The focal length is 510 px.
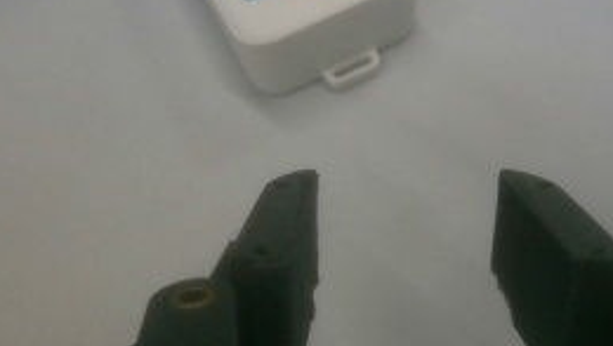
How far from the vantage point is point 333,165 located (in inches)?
7.05

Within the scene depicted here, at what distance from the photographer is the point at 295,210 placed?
3.37 inches

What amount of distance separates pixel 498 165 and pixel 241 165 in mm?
89

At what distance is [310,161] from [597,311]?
124 millimetres

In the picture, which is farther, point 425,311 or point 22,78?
point 22,78

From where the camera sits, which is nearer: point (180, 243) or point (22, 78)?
point (180, 243)

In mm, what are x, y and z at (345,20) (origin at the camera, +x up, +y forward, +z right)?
(53, 179, 14)

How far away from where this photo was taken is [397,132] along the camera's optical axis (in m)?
0.18

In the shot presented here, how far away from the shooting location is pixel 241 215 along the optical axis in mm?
176

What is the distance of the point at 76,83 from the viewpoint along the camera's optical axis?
0.22 m

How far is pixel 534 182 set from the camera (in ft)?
0.29

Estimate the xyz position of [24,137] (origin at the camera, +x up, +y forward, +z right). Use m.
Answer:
(0.014, 0.212, -0.109)

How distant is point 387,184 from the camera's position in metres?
0.17

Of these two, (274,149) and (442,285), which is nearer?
(442,285)

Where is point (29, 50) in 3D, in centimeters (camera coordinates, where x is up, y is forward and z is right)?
(5.4, 23.8, -12.0)

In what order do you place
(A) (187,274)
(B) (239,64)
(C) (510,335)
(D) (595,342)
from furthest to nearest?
(B) (239,64) > (A) (187,274) > (C) (510,335) > (D) (595,342)

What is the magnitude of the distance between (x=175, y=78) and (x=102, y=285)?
8.6cm

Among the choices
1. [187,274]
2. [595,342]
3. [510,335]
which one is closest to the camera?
[595,342]

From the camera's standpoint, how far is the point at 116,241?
7.10 inches

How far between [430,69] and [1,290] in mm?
167

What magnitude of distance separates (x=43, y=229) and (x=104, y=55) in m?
0.08

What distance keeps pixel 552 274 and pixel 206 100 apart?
158 millimetres

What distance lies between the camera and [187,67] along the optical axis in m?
0.22
